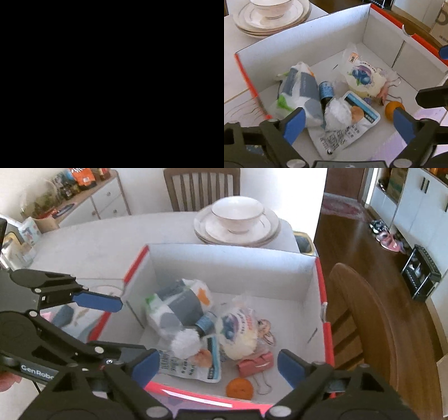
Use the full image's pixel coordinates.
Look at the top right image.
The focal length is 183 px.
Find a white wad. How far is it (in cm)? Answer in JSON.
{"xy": [337, 111], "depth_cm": 25.2}
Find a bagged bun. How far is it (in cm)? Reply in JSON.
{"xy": [363, 78], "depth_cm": 28.9}
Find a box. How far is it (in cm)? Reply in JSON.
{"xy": [303, 31], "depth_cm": 28.6}
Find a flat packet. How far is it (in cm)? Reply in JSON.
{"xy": [349, 123], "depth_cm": 25.5}
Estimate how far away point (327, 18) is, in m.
0.306
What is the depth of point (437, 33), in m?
1.592
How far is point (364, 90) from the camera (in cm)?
28.9
